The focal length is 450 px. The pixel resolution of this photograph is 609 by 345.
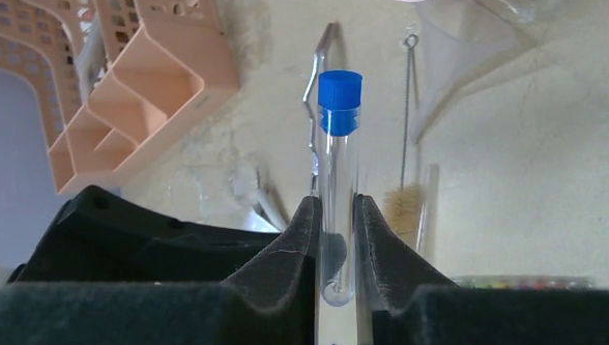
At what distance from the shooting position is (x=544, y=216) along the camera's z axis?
0.265m

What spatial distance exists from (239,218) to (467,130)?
0.276 metres

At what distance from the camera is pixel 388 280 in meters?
0.080

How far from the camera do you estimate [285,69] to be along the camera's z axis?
41.9 cm

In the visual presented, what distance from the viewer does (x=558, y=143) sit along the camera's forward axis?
0.255 m

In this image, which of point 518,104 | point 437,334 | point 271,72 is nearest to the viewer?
point 437,334

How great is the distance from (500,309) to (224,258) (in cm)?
17.1

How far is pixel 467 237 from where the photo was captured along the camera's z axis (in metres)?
0.304

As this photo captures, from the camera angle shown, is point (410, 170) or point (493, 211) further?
point (410, 170)

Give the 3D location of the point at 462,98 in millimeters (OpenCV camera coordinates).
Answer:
(107, -50, 296)

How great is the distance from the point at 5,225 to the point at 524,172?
2.193 feet

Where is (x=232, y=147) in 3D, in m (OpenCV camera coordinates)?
(-0.076, -0.027, 0.490)

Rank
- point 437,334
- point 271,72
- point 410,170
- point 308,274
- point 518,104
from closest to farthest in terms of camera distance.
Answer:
point 437,334 → point 308,274 → point 518,104 → point 410,170 → point 271,72

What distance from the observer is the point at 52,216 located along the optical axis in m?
0.690

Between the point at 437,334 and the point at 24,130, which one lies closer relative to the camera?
the point at 437,334

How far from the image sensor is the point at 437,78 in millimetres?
308

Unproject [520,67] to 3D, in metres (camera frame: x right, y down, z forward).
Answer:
(0.134, -0.065, 0.267)

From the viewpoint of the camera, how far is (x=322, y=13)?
1.245 ft

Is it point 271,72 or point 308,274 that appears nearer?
point 308,274

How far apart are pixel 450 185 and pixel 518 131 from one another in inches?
2.41

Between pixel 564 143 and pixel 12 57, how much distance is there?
707 mm

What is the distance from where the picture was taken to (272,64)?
431 mm

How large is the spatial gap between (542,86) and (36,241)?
0.681m
